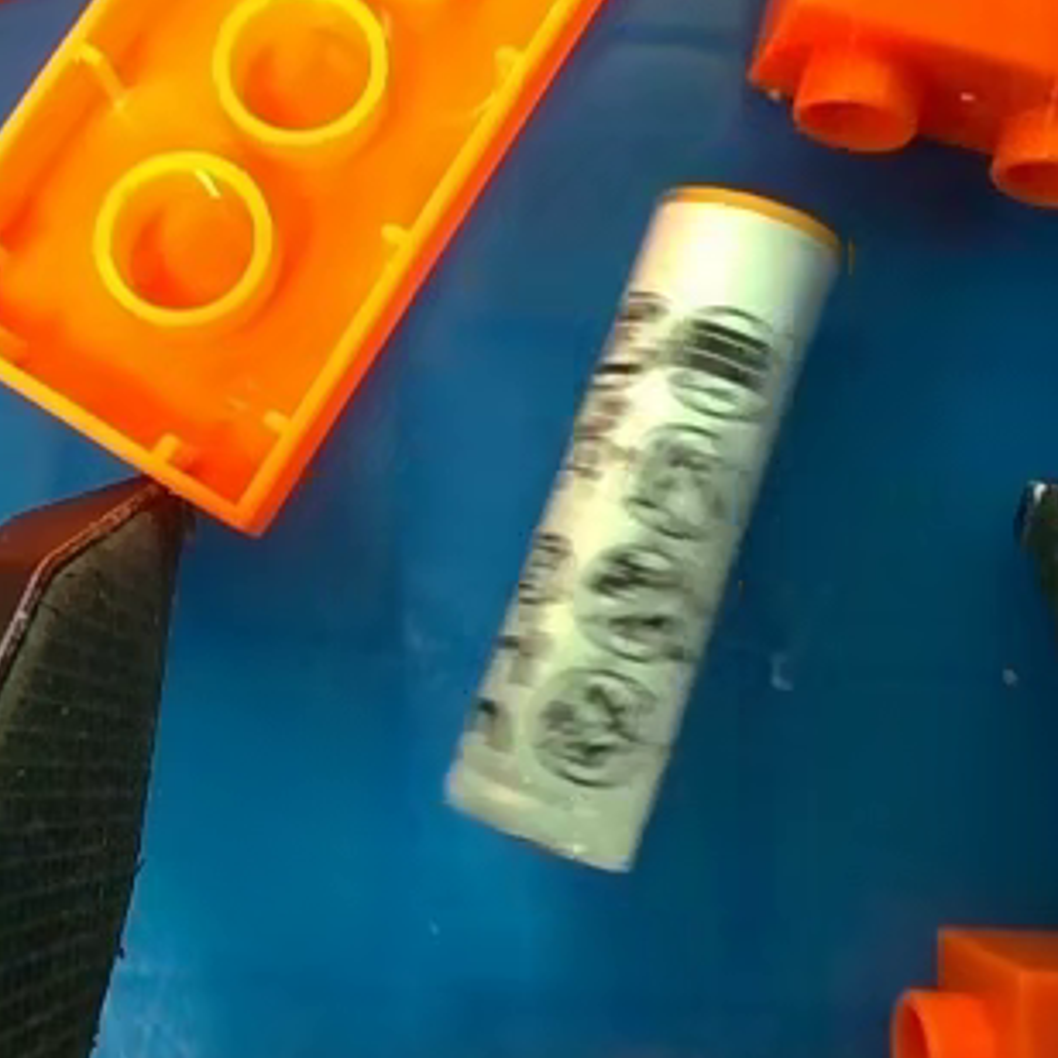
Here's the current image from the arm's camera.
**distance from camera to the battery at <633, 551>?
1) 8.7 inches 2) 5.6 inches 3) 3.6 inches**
3)

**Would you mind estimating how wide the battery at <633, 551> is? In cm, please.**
1.3 centimeters.

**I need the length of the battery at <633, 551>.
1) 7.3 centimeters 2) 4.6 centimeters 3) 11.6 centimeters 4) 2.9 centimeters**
2)

